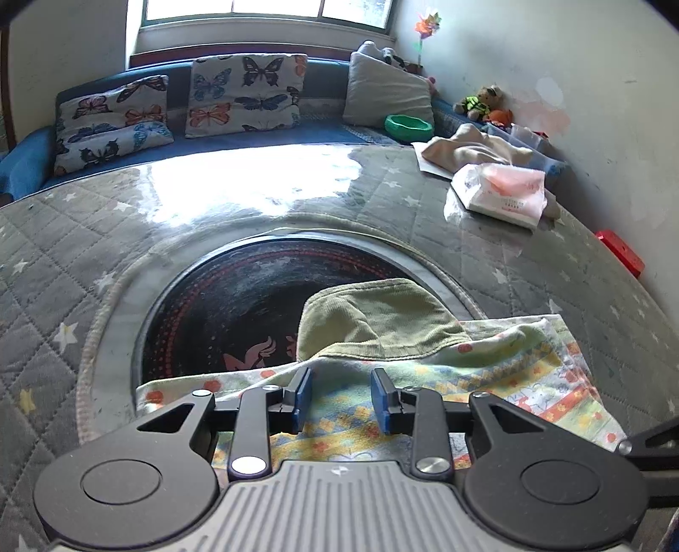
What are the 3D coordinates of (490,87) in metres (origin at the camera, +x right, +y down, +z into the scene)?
(0.938, -1.310, 1.485)

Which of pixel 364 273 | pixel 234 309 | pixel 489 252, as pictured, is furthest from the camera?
pixel 489 252

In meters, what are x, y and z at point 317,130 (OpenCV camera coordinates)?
(-0.121, -0.868, 1.480)

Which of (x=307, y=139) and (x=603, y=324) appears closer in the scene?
(x=603, y=324)

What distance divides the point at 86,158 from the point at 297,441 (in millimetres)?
1497

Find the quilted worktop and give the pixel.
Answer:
[64,263]

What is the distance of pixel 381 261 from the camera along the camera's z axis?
0.913 feet

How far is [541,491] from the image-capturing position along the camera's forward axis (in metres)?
0.04

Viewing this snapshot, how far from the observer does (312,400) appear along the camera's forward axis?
15.5cm

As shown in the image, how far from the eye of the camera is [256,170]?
1.182 feet

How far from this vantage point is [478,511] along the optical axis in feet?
0.14

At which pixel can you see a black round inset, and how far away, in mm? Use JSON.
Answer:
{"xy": [238, 306], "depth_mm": 216}

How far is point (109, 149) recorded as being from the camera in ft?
3.25

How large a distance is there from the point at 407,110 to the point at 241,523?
6.618 feet

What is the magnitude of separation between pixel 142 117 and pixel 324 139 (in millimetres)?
924

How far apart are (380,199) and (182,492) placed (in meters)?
0.35

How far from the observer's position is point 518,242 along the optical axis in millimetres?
352

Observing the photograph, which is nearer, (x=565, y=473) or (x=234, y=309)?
(x=565, y=473)

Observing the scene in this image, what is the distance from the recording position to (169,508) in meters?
0.04
